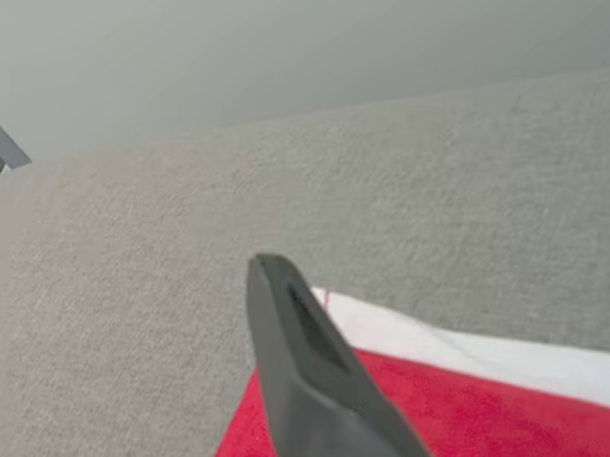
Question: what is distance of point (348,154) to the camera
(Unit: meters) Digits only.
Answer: 0.346

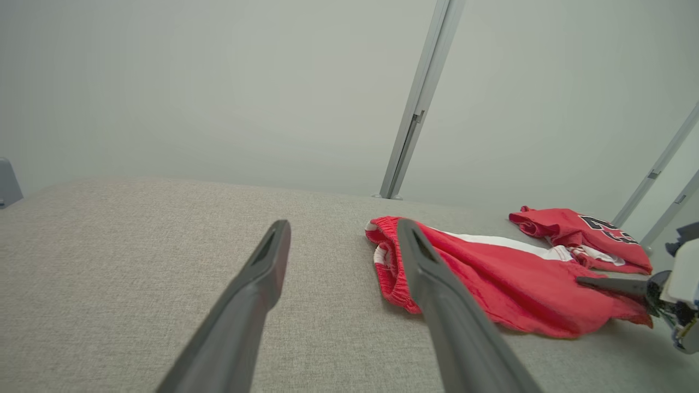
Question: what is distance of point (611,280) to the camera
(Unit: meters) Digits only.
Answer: 0.297

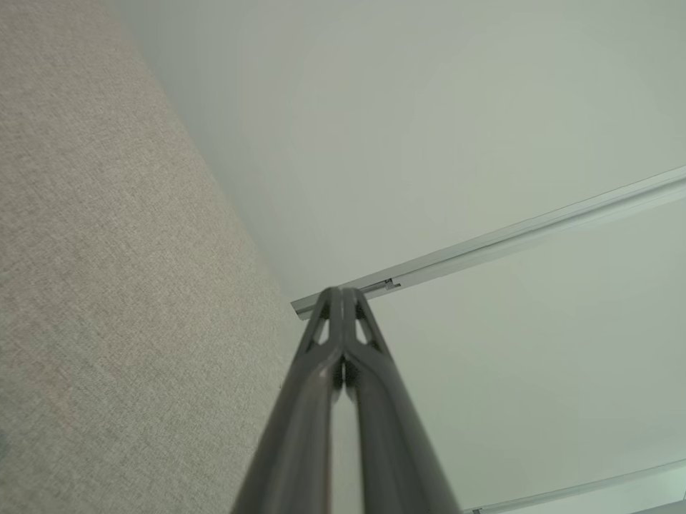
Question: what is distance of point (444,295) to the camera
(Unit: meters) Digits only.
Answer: 0.822

